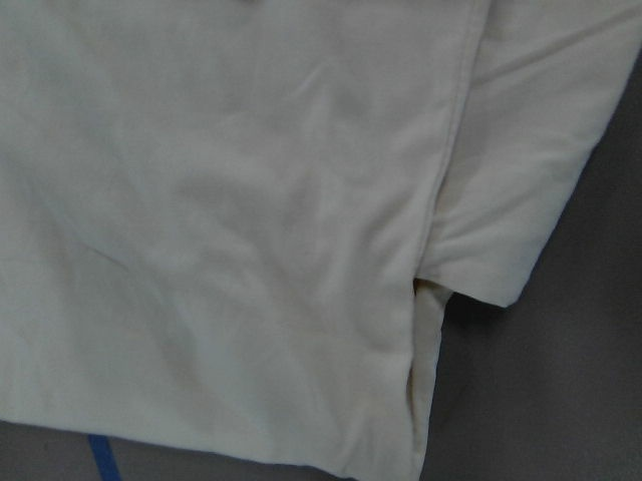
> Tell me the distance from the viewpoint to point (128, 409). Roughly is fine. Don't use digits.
twenty centimetres
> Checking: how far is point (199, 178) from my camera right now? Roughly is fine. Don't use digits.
nineteen centimetres
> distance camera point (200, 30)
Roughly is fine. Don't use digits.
nineteen centimetres
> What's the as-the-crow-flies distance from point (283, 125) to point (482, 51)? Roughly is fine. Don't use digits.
eight centimetres
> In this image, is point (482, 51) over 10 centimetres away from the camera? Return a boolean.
true
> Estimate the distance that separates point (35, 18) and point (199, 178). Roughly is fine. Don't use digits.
ten centimetres
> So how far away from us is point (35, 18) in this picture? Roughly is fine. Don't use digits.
twenty centimetres
